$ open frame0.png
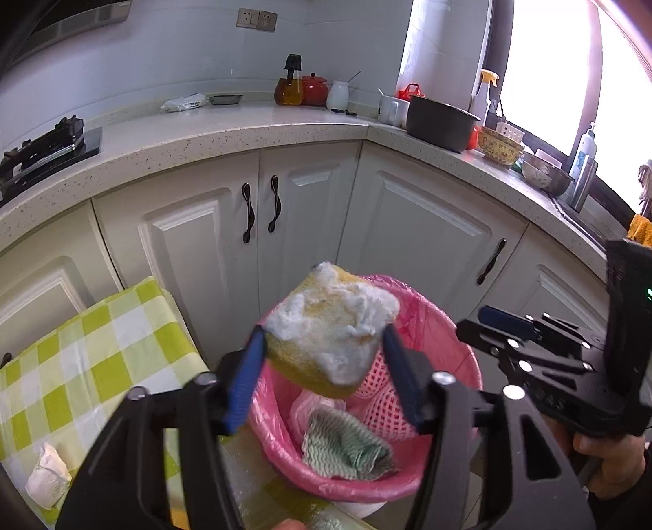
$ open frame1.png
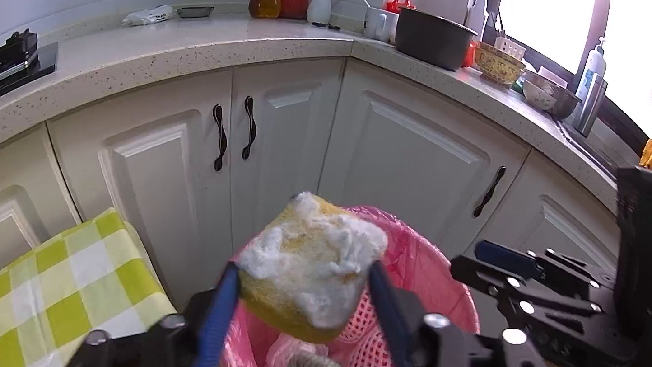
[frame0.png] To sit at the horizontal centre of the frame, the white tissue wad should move right.
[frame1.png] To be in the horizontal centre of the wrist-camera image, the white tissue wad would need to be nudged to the right.
